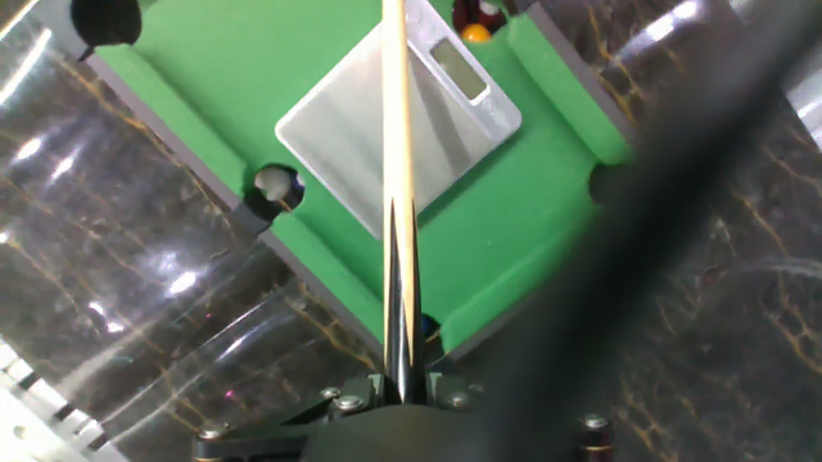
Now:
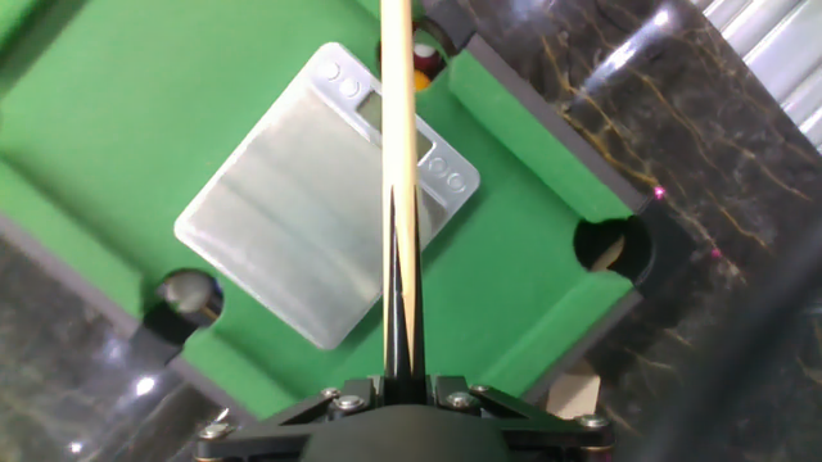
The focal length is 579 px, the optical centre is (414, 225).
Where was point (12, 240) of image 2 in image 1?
[148, 123]
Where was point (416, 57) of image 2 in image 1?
[483, 12]
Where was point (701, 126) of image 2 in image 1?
[713, 100]
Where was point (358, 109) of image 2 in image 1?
[432, 52]
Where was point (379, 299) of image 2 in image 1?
[427, 208]
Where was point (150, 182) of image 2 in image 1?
[259, 91]
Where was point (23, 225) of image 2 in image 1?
[159, 112]
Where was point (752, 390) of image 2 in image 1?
[719, 327]
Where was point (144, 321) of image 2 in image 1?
[244, 200]
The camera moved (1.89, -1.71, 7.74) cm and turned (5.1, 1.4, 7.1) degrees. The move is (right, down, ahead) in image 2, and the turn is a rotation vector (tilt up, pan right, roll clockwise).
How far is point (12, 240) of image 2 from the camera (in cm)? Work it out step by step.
Same point in image 1: (148, 123)
Lens distortion: small
Corrected for the turn = (148, 123) rotated by (-5.1, -1.4, -7.1) degrees = (126, 209)
Shift in x = 126 - 12 = 114 px
Pixels from centre = 126 - 414 = -288 px
Depth = (focal length × move right - pixels from centre × move ahead) / shift = (579 × 1.89 - (-288) × 7.74) / 114 = (1094.31 - (-2229.12)) / 114 = 3323.43 / 114 = 29.2 cm
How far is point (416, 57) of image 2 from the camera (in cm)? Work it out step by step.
Same point in image 1: (483, 12)
Lens distortion: small
Corrected for the turn = (483, 12) rotated by (-5.1, -1.4, -7.1) degrees = (444, 63)
Shift in x = 444 - 416 = 28 px
Pixels from centre = 444 - 414 = 30 px
Depth = (focal length × move right - pixels from centre × move ahead) / shift = (579 × 1.89 - 30 × 7.74) / 28 = (1094.31 - 232.2) / 28 = 862.11 / 28 = 30.8 cm
